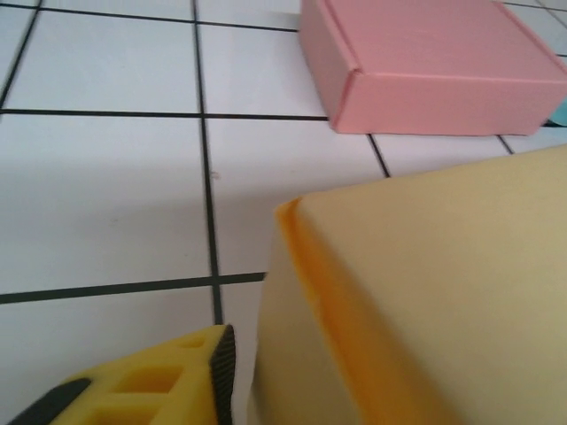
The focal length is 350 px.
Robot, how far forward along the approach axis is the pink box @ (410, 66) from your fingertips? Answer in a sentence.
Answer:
The approach depth from the fingertips to the pink box @ (410, 66) is about 5.4 in.
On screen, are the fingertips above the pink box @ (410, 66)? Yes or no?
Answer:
No.
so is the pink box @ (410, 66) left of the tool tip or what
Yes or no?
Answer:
no
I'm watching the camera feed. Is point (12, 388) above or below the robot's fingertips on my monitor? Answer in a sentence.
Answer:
Point (12, 388) appears below the robot's fingertips in the frame.
